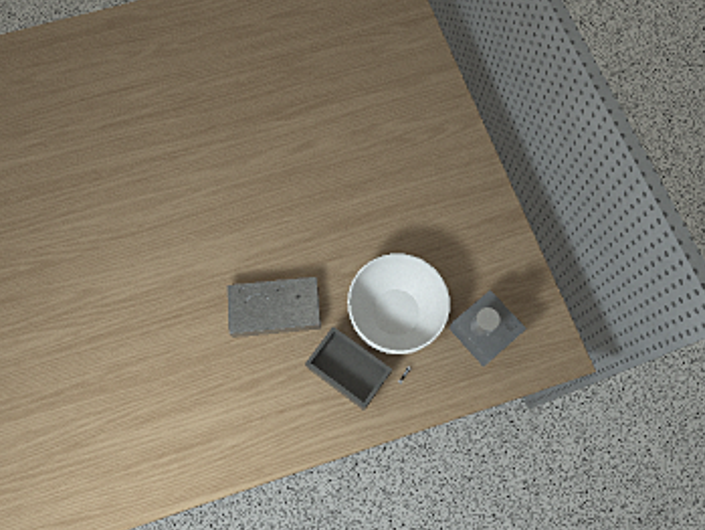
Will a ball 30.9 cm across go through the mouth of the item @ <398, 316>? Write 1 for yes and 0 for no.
0
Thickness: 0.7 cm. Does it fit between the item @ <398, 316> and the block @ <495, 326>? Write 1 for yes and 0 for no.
1
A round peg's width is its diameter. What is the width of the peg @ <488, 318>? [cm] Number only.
3.2
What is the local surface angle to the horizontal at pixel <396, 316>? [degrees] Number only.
0
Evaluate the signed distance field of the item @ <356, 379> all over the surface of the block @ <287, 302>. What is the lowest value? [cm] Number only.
1.8
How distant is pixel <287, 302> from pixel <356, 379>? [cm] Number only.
15.4
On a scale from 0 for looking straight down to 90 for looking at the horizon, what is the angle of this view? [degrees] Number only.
18
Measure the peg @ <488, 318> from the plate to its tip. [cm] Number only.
4.6
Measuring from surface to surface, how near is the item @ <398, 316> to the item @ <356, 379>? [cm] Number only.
1.0
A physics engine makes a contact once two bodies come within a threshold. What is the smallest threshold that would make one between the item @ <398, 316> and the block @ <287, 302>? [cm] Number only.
4.7
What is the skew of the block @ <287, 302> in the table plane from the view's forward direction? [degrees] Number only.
84
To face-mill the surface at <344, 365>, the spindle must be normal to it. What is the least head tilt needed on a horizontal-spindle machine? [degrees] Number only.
90
